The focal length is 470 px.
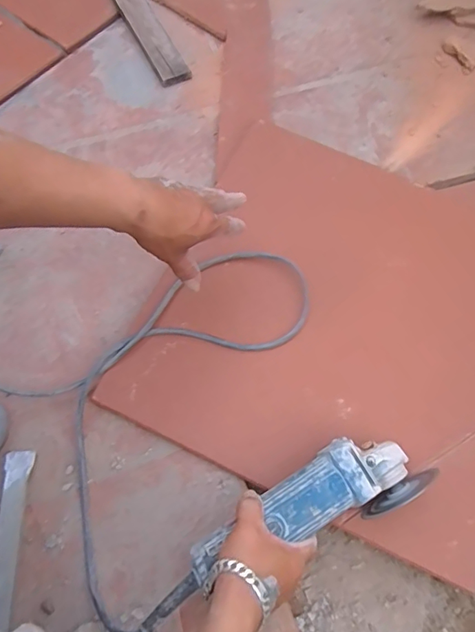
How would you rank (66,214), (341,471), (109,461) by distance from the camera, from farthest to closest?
(109,461)
(341,471)
(66,214)

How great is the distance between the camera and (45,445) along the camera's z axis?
23.15 inches

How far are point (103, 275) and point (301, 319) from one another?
0.288m

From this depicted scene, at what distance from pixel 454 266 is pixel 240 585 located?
0.498 meters

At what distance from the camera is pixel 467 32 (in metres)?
0.867

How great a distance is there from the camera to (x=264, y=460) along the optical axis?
0.580 metres

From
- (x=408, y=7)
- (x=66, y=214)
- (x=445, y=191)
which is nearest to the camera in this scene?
(x=66, y=214)

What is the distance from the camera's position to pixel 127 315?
2.132 ft

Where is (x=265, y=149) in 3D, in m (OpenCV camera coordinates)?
(0.043, -0.256, 0.709)

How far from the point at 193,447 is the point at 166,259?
24.6 cm

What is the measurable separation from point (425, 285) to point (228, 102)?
44.8 centimetres

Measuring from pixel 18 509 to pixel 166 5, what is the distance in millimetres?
883

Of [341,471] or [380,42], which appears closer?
[341,471]

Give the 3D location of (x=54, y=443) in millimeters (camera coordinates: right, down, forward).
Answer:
(-226, 158, 589)

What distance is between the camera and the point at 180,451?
588 mm

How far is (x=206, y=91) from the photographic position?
2.607 feet

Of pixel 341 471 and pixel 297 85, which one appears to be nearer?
pixel 341 471

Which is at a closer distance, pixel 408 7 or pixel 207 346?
pixel 207 346

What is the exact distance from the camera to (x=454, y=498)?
0.565 metres

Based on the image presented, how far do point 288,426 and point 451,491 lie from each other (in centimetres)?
20.4

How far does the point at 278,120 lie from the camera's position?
0.772 metres

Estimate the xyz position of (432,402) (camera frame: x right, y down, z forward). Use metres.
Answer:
(0.246, 0.109, 0.596)

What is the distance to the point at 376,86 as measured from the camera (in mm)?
815
